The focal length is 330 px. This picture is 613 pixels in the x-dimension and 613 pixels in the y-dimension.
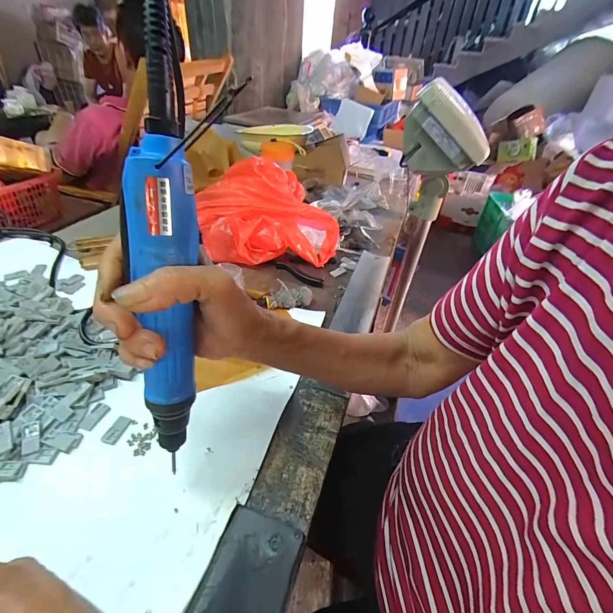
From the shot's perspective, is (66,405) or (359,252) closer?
(66,405)

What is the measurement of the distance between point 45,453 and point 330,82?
4.883ft

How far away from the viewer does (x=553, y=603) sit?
6.42 inches

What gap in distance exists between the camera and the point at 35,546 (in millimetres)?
248

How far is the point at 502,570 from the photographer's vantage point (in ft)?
0.642

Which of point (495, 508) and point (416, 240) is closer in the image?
point (495, 508)

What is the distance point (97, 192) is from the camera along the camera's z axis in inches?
53.76

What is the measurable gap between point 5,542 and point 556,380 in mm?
399

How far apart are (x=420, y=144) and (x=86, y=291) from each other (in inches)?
24.52

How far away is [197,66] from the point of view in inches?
48.92

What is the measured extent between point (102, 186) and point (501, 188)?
96.44 inches

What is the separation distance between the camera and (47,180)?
34.43 inches

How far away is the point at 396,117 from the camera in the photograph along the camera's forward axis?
1.559m

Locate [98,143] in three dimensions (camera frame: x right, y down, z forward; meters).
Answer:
(-0.762, -0.598, 1.196)

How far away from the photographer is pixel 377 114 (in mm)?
1313

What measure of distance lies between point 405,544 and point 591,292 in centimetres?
24.4

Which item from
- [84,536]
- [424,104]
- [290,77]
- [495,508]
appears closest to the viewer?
[495,508]

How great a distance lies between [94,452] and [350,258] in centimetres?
47.1

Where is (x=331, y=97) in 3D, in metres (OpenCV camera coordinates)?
(0.101, -0.845, 1.321)

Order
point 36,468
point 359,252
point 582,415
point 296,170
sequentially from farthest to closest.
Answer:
point 296,170
point 359,252
point 36,468
point 582,415

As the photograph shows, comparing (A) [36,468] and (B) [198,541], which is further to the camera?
(A) [36,468]

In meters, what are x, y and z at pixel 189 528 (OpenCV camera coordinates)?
(-0.094, 0.177, 0.261)

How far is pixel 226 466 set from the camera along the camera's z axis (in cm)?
29.5
